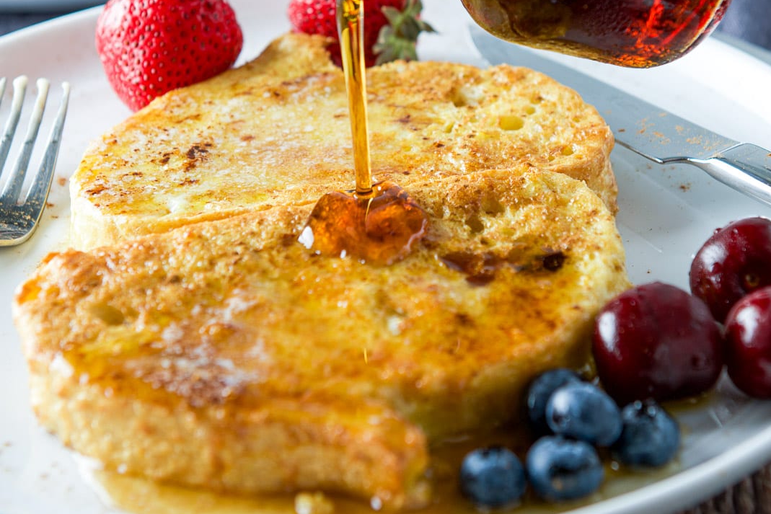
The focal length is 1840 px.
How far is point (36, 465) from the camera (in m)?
0.338
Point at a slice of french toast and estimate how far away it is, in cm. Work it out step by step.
Position in the image: (322, 329)
Edges: (37, 397), (623, 262)
Size in pixels = √((623 − 37)² + (397 − 262)²) = 601 px
Actual size ≈ 11.4 cm
Distance from the camera = focal length × actual size / size in pixels = 1840 × 11.4 / 601 = 34.9 cm
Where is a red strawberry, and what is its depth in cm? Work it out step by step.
Position in the image: (164, 32)
Edges: (103, 63), (228, 3)
Size in pixels = √((228 − 103)² + (63 − 3)²) = 139 px
Actual size ≈ 3.4 cm
Distance from the camera = focal length × actual size / size in pixels = 1840 × 3.4 / 139 = 45.0 cm
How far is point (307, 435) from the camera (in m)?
0.327
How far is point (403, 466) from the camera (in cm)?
32.2
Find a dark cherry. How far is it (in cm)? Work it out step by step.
Position in the image: (657, 344)
Edges: (592, 342), (720, 348)
Size in pixels = √((720 − 592)² + (348 − 342)²) = 128 px
Actual size ≈ 2.4 cm
Distance from the camera = focal length × actual size / size in pixels = 1840 × 2.4 / 128 = 34.5 cm
